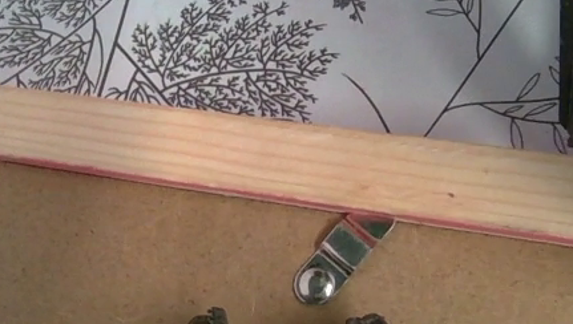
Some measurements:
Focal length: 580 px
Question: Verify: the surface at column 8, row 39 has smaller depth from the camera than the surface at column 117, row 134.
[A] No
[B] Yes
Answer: A

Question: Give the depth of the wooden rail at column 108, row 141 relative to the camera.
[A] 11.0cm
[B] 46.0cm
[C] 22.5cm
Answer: A

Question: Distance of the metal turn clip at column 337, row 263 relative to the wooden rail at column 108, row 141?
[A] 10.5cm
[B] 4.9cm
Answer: B

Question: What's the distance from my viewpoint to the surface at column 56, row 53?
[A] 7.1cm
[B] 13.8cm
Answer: B

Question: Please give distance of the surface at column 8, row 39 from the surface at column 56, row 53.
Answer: 1.4cm

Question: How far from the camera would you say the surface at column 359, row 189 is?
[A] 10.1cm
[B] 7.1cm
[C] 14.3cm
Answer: A

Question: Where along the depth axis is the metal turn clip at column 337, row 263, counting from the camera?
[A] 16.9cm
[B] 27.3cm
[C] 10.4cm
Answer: C

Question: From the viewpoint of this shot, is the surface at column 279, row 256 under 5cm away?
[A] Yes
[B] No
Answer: B

